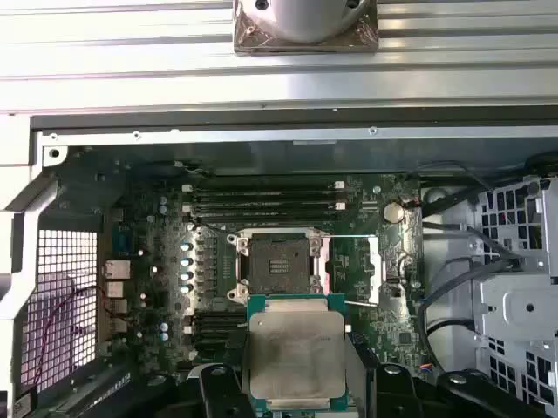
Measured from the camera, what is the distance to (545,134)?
19.7 cm

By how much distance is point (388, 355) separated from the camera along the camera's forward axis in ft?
1.095

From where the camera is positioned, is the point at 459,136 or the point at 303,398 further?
the point at 459,136

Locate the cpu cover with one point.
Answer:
(322, 266)

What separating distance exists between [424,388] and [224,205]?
0.868ft

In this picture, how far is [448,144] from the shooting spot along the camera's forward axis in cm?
25.1

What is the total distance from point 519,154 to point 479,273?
0.105 metres

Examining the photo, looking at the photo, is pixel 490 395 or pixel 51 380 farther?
pixel 51 380

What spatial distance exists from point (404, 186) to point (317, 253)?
0.364 ft

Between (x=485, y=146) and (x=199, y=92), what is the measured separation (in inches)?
11.25

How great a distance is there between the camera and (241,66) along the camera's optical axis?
384 mm

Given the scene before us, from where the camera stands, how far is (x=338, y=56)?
383mm

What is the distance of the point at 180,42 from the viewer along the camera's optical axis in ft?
1.270

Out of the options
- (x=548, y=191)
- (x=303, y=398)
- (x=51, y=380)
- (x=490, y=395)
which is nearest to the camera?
(x=490, y=395)

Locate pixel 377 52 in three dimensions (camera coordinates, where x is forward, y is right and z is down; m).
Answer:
(0.382, 0.112, -0.178)

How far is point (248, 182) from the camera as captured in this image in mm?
348

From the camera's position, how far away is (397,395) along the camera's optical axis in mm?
97

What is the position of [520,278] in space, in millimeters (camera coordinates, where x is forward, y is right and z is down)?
(257, 183, 49)
